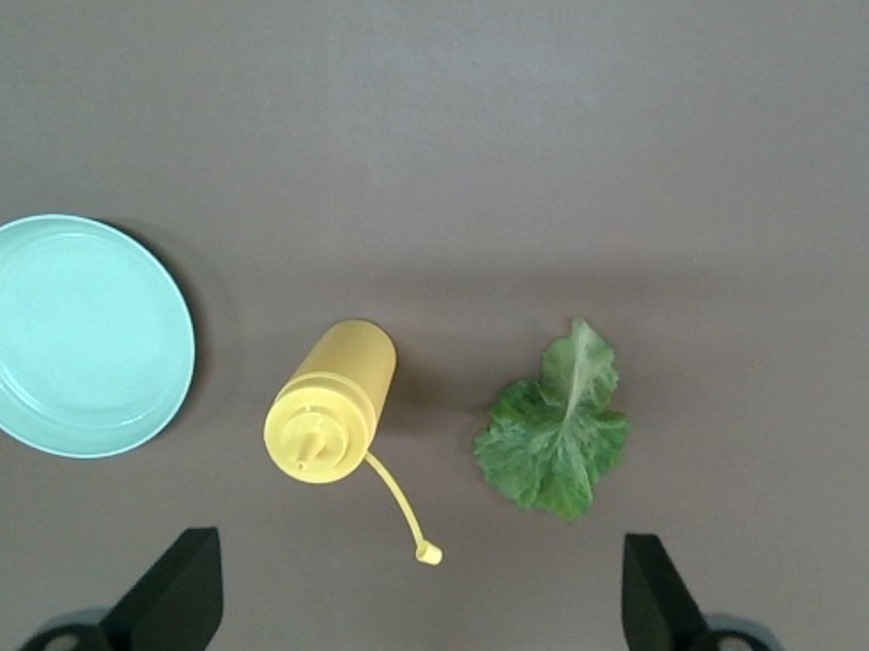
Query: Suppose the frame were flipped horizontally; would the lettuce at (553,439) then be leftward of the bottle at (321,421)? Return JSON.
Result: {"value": "yes"}
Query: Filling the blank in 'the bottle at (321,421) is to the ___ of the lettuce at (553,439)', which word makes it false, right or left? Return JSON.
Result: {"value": "right"}
